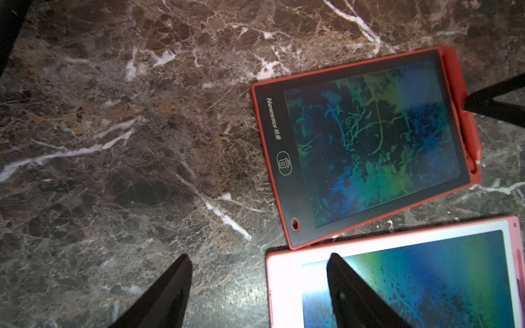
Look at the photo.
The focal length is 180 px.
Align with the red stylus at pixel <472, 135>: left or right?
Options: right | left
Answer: right
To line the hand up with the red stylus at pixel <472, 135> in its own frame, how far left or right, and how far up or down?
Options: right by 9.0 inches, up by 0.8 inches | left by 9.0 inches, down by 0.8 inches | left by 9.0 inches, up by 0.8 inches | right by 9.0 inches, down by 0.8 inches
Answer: right by 9.0 inches, up by 0.8 inches
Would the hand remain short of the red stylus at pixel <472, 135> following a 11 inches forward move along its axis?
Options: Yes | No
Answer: No
